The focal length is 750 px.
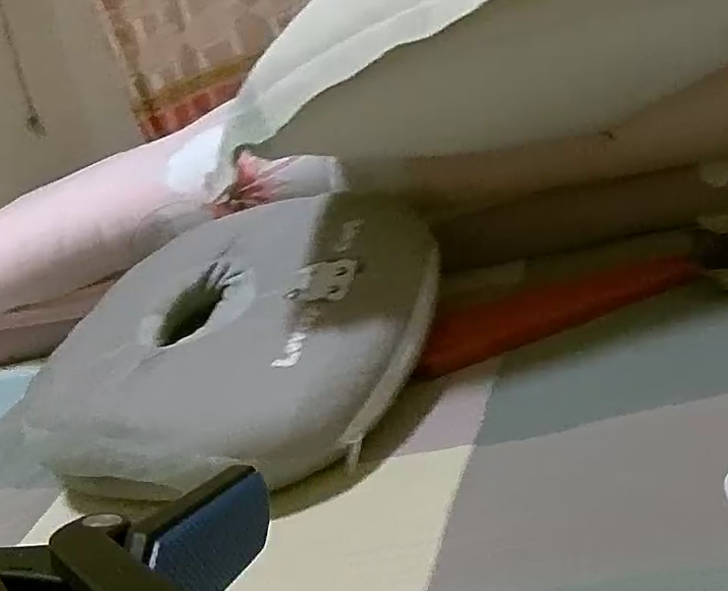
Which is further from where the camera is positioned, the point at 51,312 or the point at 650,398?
the point at 51,312

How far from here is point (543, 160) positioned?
56.0 centimetres

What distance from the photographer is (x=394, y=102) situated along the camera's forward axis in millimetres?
441

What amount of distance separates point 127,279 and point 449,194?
288 millimetres

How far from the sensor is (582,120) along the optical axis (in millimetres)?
494

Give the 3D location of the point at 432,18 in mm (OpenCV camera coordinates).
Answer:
(34, -155, 407)

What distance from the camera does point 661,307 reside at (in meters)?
0.483

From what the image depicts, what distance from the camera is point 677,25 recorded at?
399mm

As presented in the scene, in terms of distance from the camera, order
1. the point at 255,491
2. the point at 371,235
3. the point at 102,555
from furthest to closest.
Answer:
the point at 371,235, the point at 255,491, the point at 102,555

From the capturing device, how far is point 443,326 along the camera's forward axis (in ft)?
1.825

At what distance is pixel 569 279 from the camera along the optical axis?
21.79 inches

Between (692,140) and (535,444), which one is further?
(692,140)

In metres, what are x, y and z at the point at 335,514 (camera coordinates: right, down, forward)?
(-0.018, 0.121, 0.414)

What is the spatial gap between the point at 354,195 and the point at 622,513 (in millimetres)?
355

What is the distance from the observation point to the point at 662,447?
1.166ft

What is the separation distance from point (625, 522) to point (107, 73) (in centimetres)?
268.3

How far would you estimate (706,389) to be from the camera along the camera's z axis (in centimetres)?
38.1

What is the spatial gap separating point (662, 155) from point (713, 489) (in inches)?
12.06

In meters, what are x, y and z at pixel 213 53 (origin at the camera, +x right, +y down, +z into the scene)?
(-0.524, -0.796, 2.422)

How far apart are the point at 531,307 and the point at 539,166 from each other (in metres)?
0.111

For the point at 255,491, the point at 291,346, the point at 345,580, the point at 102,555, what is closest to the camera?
the point at 102,555

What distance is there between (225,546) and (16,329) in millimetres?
907

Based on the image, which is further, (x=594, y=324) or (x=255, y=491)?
(x=594, y=324)
